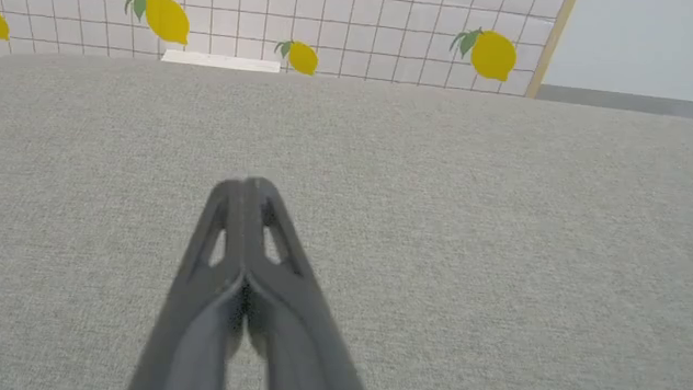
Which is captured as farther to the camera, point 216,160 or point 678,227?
point 678,227

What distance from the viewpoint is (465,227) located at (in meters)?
0.34

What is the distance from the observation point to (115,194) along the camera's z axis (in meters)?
0.30

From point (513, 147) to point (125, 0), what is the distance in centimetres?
75.7

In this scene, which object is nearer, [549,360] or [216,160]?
[549,360]

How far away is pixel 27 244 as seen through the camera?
262mm

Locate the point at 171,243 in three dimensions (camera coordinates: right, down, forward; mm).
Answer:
(-95, 27, 282)

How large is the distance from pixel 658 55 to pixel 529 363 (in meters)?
1.20

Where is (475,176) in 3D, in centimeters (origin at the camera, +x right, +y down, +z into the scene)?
(8.3, -1.3, 38.5)

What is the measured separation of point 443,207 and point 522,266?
0.06 meters

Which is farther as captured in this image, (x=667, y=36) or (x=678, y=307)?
(x=667, y=36)

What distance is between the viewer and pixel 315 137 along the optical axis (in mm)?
388

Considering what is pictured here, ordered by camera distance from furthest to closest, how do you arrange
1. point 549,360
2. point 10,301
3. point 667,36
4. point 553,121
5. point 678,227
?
point 667,36
point 553,121
point 678,227
point 549,360
point 10,301

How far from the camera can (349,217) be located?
1.068ft

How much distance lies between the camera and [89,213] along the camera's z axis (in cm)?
28.7

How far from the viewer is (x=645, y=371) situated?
0.933 ft

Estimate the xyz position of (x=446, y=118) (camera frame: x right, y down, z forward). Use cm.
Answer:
(7.8, -6.3, 45.6)

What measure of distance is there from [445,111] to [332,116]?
102mm

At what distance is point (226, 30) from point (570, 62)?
753mm

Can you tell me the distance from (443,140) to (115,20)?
74.9cm

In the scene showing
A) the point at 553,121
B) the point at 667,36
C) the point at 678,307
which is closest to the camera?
the point at 678,307

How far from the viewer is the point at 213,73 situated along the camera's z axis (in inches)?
18.11

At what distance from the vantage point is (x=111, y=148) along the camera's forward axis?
0.34m
